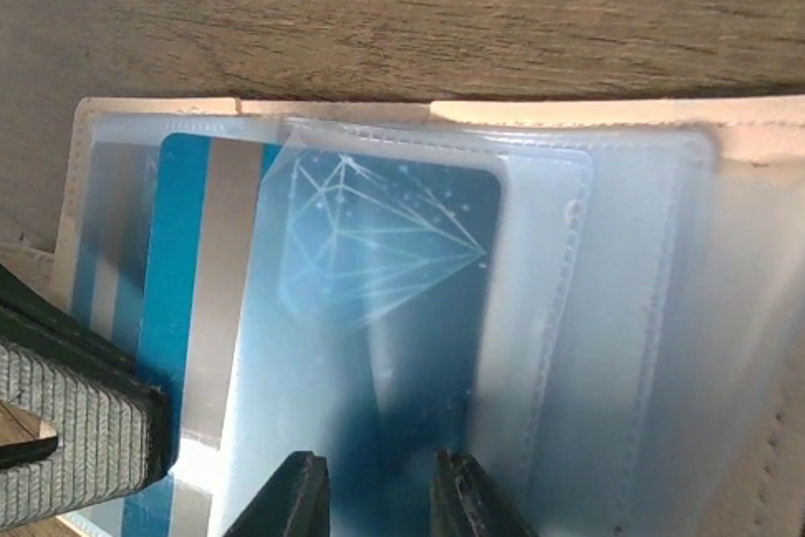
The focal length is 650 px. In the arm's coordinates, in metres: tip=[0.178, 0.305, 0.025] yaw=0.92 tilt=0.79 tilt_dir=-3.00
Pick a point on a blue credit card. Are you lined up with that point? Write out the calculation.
Blue credit card: at (381, 261)
Where the gripper would land if lowered vertically: (382, 491)
Offset right in the picture ≈ 0.001 m
Offset up in the picture ≈ 0.033 m
Picture right, in the arm's axes = (cos(yaw), sin(yaw)) = (cos(0.92), sin(0.92)) = (0.606, 0.796)
Picture up, in the arm's axes = (-sin(yaw), cos(yaw)) = (-0.796, 0.606)
Move = offset right · picture right + offset up · picture up = 0.001 · (0.606, 0.796) + 0.033 · (-0.796, 0.606) = (-0.026, 0.021) m
New position = tip + move = (0.178, 0.305) + (-0.026, 0.021) = (0.152, 0.326) m
Distance to move = √((-0.026)² + 0.021²) = 0.033 m
Lined up (within 0.02 m)? 0.033 ≥ 0.02, so no
